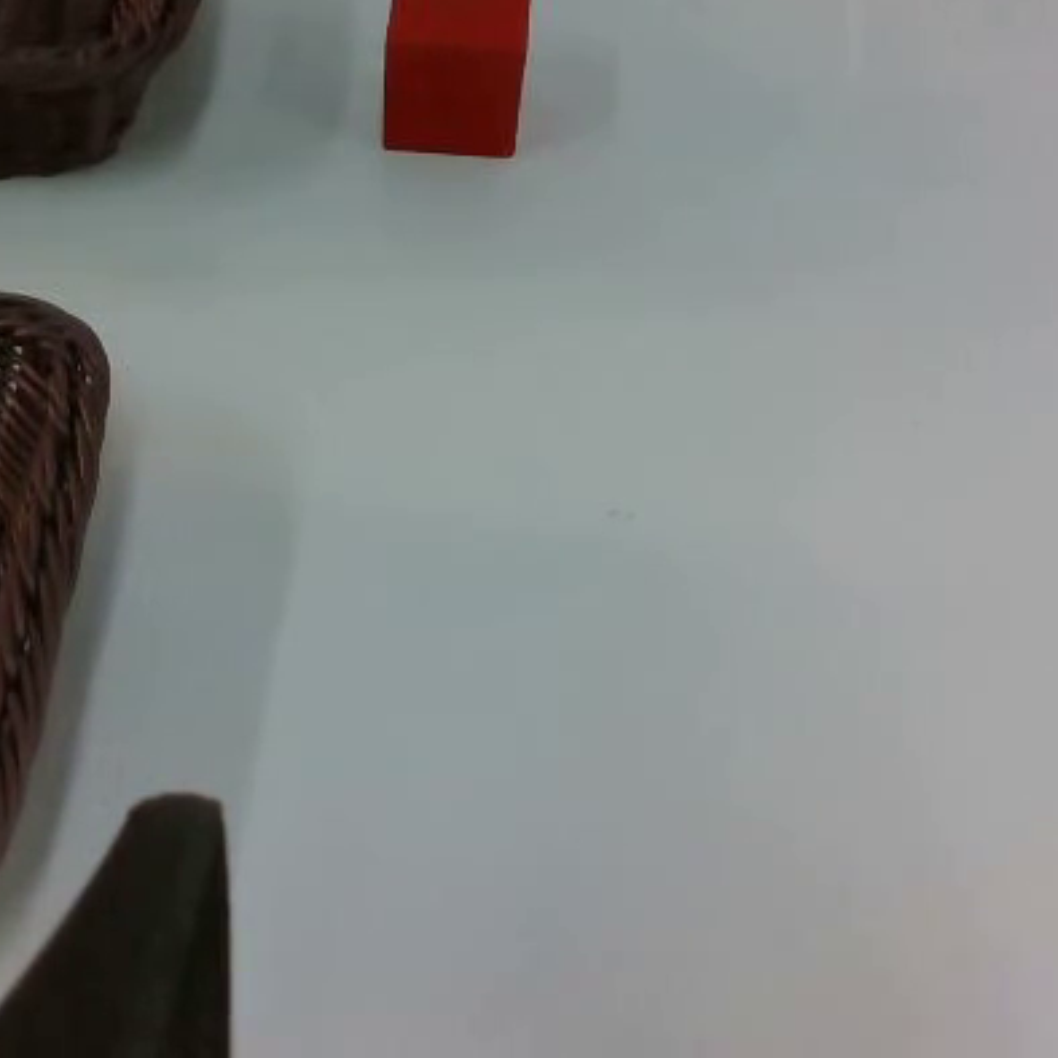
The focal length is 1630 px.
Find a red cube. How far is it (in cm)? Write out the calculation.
Pixel: (457, 12)
Opposite edges: (388, 52), (525, 62)
Apparent size = √((525 - 388)² + (62 - 52)²) = 137 px
Real size ≈ 4.7 cm
Depth = focal length · real size / apparent size = 1630 · 4.7 / 137 = 55.9 cm
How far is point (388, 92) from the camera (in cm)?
58.1
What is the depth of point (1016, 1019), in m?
0.390
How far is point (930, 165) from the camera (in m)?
0.588
